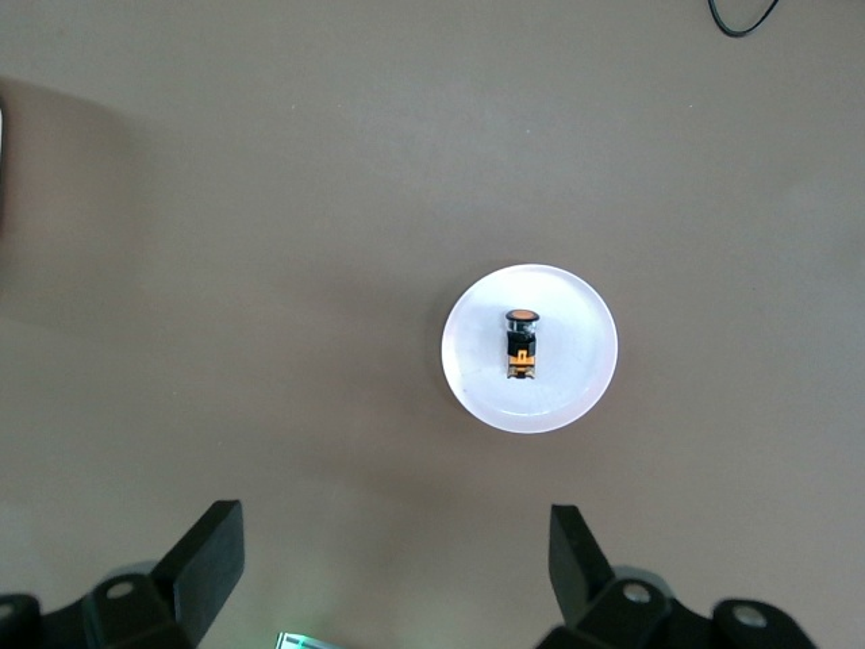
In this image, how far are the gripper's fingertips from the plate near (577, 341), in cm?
Looks like 43.4 cm.
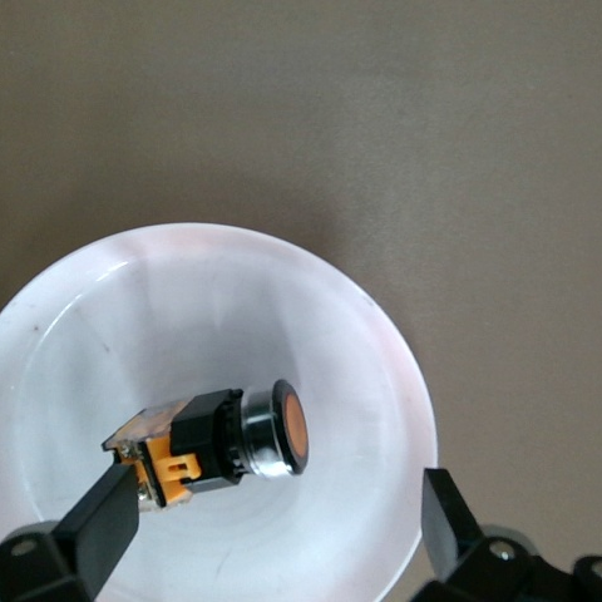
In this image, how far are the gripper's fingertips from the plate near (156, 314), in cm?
Looks like 8.3 cm.
